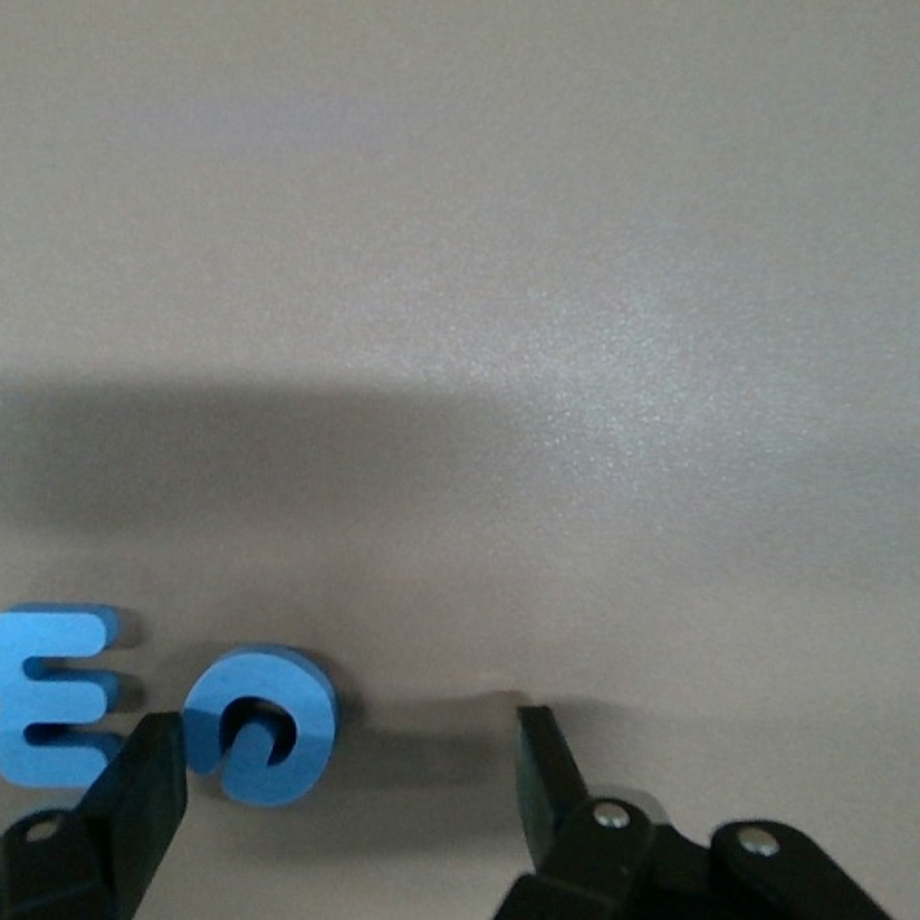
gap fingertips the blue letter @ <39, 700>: 2.6 inches.
